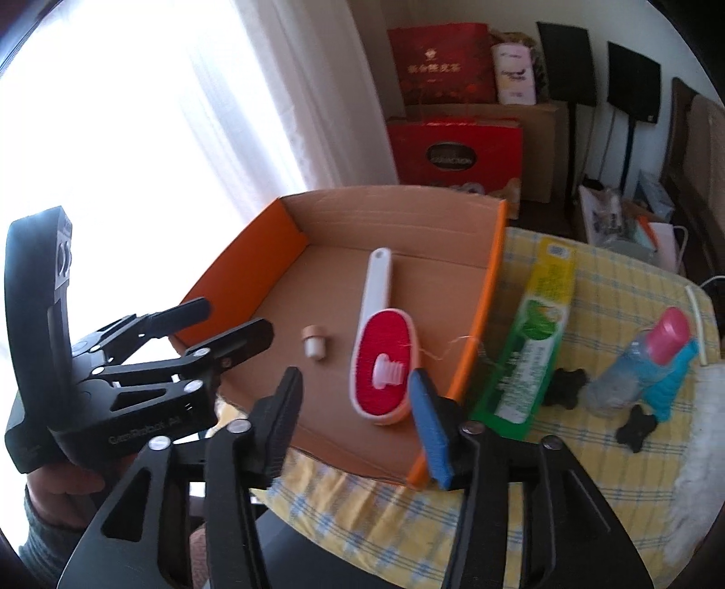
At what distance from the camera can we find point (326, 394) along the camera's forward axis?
0.259 metres

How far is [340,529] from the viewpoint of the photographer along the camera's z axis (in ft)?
0.555

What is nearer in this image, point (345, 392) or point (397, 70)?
point (345, 392)

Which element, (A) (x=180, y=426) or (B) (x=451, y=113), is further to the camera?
(B) (x=451, y=113)

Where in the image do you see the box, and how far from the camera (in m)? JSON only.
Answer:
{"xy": [480, 313], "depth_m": 0.155}

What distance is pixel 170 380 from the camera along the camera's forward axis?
0.325 ft

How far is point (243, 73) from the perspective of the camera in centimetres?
25.2

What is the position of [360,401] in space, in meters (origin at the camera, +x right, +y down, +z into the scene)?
(0.005, 0.082, 0.217)

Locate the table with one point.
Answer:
[625,290]

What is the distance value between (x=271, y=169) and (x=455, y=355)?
35.9cm

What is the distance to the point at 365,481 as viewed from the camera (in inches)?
7.63

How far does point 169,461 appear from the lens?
5.6 centimetres

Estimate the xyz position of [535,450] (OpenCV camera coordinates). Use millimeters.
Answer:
(54, 45, 62)

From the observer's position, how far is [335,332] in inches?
11.95

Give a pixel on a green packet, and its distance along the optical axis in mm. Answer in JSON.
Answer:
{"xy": [530, 345], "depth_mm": 172}

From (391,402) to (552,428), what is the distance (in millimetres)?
144

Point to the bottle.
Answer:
[644, 358]

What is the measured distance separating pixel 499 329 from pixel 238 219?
0.422m

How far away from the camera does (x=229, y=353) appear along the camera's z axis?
0.400ft

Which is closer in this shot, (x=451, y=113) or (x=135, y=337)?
(x=135, y=337)

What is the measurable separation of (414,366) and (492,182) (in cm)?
52.8
